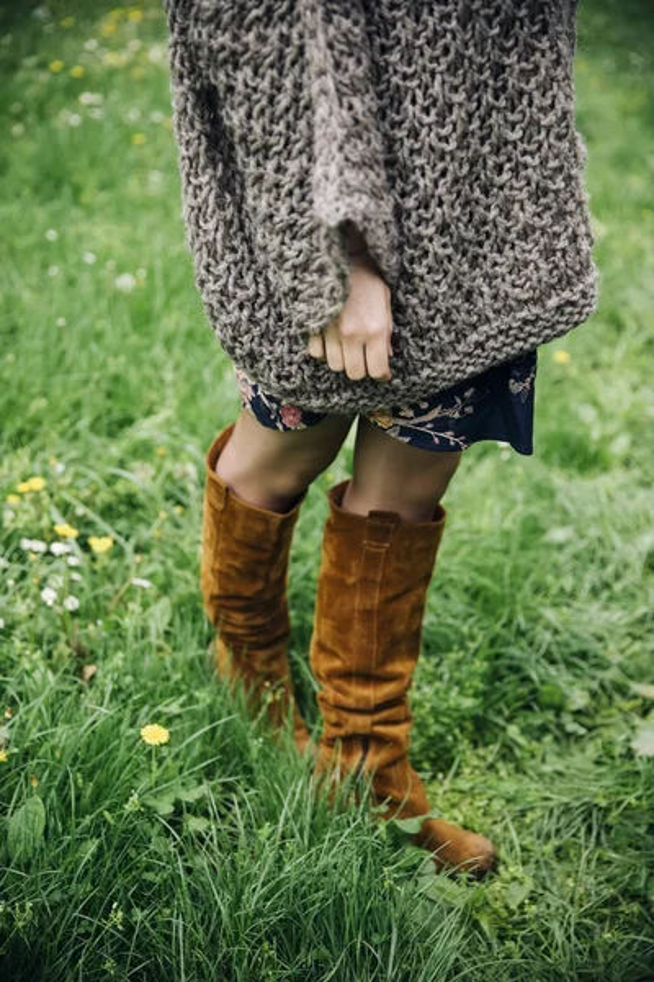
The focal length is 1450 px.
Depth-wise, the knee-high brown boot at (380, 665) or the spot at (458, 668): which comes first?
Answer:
The knee-high brown boot at (380, 665)
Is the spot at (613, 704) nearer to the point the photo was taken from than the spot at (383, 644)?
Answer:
No
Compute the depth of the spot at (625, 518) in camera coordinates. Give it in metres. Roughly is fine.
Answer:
2.1 meters
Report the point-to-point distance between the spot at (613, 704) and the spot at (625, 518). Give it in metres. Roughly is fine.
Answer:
0.3 meters
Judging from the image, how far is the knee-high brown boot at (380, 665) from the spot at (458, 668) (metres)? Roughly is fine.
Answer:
0.3 meters
